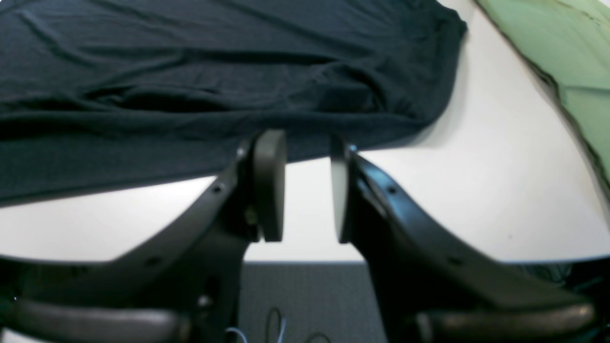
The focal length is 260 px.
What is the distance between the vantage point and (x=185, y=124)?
218 mm

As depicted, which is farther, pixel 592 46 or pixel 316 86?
pixel 592 46

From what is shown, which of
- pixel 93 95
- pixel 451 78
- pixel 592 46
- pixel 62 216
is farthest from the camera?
pixel 592 46

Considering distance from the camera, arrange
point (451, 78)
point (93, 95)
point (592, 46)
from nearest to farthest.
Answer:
point (93, 95), point (451, 78), point (592, 46)

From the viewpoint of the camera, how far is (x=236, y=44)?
29.6 centimetres

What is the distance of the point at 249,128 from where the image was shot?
22.3 cm

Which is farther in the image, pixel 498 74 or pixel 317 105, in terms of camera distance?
pixel 498 74

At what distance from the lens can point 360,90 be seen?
0.853ft

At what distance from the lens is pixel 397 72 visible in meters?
0.295

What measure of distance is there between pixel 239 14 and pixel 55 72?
20.4cm

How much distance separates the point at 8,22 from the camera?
27.6cm

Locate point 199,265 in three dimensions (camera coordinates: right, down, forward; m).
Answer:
(-0.026, 0.023, 0.064)

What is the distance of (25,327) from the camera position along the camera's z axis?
0.128ft

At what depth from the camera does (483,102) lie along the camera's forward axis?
0.956 feet

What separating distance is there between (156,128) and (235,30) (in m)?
0.169

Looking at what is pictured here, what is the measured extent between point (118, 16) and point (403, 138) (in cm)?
35.0

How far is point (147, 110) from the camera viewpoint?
0.747 ft

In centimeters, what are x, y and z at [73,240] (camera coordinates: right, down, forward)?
(-15.0, 4.4, 16.6)

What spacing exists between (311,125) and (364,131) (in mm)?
49

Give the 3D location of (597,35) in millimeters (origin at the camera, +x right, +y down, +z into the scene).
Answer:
(485, -228, 422)

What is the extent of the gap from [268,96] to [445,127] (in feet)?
0.589

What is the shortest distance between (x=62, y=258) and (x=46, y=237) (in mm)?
20

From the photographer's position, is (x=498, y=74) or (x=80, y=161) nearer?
(x=80, y=161)
